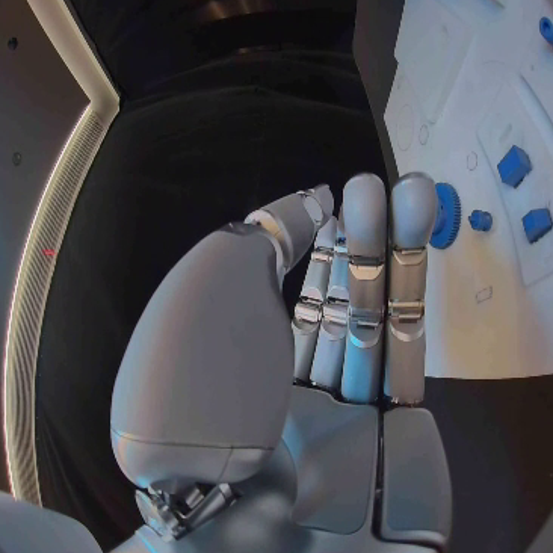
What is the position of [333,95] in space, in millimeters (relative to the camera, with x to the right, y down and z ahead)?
(246, -610, 716)

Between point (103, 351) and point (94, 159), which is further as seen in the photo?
point (94, 159)

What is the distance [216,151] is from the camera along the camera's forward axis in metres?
0.728

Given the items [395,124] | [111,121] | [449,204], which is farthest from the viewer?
[111,121]

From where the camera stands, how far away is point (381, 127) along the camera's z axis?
0.340 meters

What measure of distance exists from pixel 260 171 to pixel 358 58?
1.454 feet

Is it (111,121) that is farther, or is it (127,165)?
(111,121)

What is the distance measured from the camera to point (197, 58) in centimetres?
95.6

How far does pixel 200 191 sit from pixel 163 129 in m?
0.494

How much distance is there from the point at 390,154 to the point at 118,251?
97.7cm

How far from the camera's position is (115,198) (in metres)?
0.804

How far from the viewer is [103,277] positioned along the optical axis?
2.304ft

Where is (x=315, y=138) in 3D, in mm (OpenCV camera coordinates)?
(142, -400, 668)

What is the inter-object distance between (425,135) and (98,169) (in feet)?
5.111

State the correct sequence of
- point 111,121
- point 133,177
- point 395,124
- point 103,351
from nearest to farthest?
point 395,124 → point 103,351 → point 133,177 → point 111,121

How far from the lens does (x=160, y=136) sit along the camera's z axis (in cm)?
84.1

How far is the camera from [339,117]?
68.0 cm

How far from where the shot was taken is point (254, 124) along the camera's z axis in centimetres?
73.1

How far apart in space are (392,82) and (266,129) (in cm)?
54.0

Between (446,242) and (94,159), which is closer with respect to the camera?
(446,242)

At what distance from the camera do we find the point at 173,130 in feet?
2.726

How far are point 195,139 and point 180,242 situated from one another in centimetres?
40.3

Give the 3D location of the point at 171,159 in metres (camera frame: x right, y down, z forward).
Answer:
(-0.465, -0.414, 0.774)
